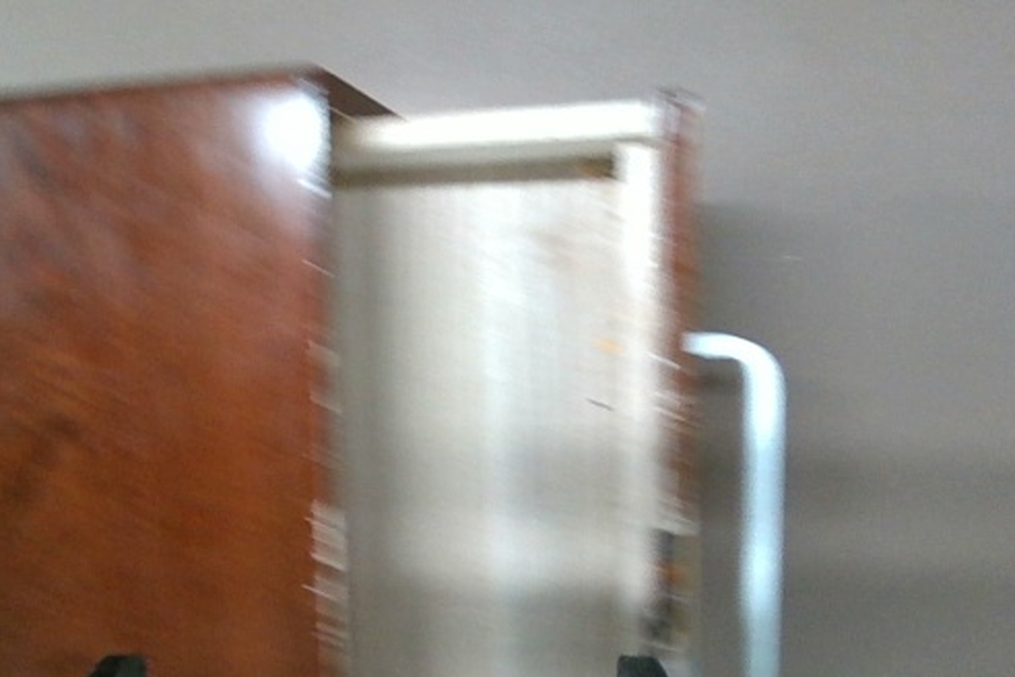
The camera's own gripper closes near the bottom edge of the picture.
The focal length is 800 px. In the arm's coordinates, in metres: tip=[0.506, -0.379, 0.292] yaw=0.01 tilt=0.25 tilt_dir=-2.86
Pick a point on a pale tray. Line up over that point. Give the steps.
Pale tray: at (489, 486)
Going straight down, the gripper lands at: (502, 468)
Gap right in the picture ≈ -0.006 m
Gap up in the picture ≈ -0.008 m
Picture right, in the arm's axes = (cos(yaw), sin(yaw)) = (cos(0.01), sin(0.01)) = (1.000, 0.010)
Picture up, in the arm's axes = (-sin(yaw), cos(yaw)) = (-0.010, 1.000)
Move = gap right × picture right + gap up × picture up = -0.006 × (1.000, 0.010) + (-0.008) × (-0.010, 1.000) = (-0.006, -0.008) m
Goal = tip + move = (0.506, -0.379) + (-0.006, -0.008) = (0.500, -0.387) m
Length of the move = √((-0.006)² + (-0.008)²) = 0.010 m
Lined up already (within 0.02 m)? 0.010 < 0.02, so yes
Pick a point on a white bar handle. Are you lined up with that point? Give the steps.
White bar handle: at (758, 529)
Going straight down, the gripper lands at: (502, 468)
Gap right in the picture ≈ 0.116 m
Gap up in the picture ≈ -0.067 m
Picture right, in the arm's axes = (cos(yaw), sin(yaw)) = (cos(0.01), sin(0.01)) = (1.000, 0.010)
Picture up, in the arm's axes = (-sin(yaw), cos(yaw)) = (-0.010, 1.000)
Move = gap right × picture right + gap up × picture up = 0.116 × (1.000, 0.010) + (-0.067) × (-0.010, 1.000) = (0.117, -0.066) m
Goal = tip + move = (0.506, -0.379) + (0.117, -0.066) = (0.623, -0.445) m
Length of the move = √(0.117² + (-0.066)²) = 0.134 m
Lined up (within 0.02 m)? 0.134 ≥ 0.02, so no
